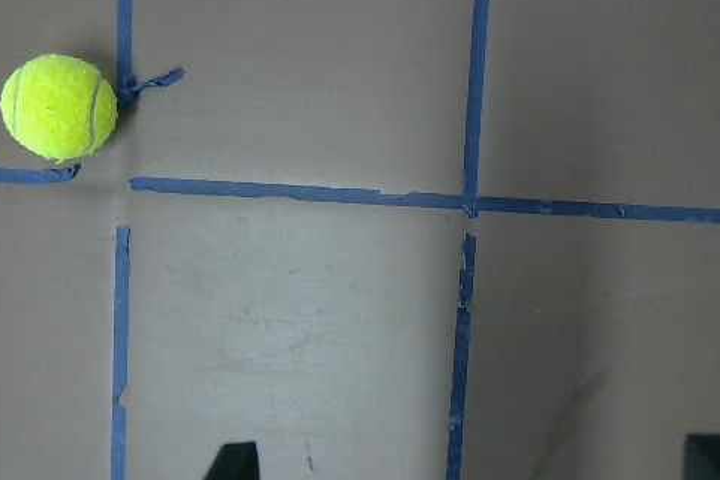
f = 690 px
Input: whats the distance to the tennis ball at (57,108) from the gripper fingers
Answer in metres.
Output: around 0.36 metres
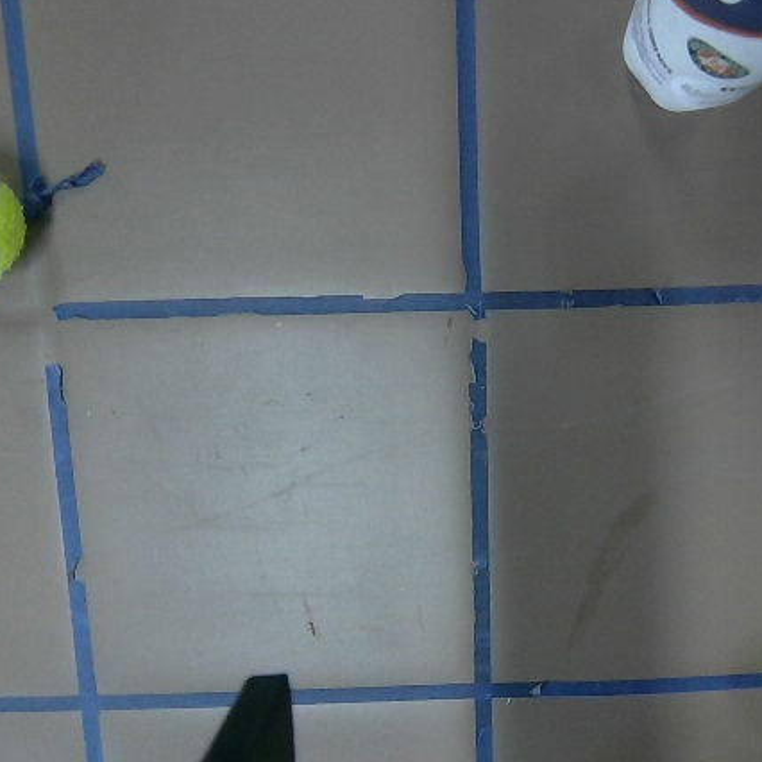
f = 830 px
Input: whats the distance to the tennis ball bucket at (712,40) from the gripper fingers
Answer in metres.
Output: around 0.27 metres
